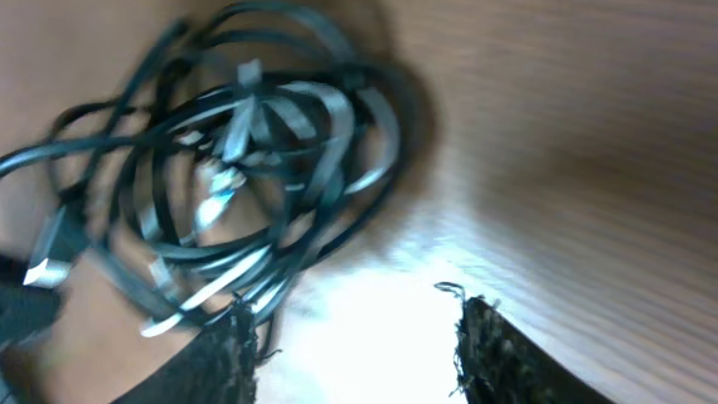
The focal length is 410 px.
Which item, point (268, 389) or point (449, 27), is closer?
point (449, 27)

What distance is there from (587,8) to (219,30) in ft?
0.54

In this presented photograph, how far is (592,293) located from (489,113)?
7.2 cm

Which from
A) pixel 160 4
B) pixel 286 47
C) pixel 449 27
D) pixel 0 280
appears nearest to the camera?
pixel 0 280

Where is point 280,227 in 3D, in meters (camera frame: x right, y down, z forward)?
(-0.029, 0.009, 0.151)

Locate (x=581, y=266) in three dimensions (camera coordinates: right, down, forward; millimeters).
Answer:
(76, 22, 142)

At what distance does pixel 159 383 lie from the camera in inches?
2.43

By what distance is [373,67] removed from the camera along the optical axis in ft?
0.57

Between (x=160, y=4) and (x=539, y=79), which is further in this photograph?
(x=160, y=4)

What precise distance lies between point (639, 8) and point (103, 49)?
287 millimetres

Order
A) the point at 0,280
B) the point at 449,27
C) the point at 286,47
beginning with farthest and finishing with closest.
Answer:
the point at 286,47 → the point at 449,27 → the point at 0,280

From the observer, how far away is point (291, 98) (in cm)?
15.8

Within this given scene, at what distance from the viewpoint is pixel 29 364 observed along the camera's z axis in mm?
306

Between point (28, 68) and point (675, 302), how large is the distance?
1.343 ft

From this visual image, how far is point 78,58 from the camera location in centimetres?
26.8

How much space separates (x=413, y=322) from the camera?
17.0 cm

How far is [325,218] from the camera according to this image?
155 millimetres

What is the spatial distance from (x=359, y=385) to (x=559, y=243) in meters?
0.10

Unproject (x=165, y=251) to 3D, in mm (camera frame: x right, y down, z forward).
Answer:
(-76, 19, 158)

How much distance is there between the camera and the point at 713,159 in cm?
12.6

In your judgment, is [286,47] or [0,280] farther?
[286,47]

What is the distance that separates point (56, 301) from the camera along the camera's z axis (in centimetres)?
13.9

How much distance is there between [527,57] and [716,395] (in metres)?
0.12
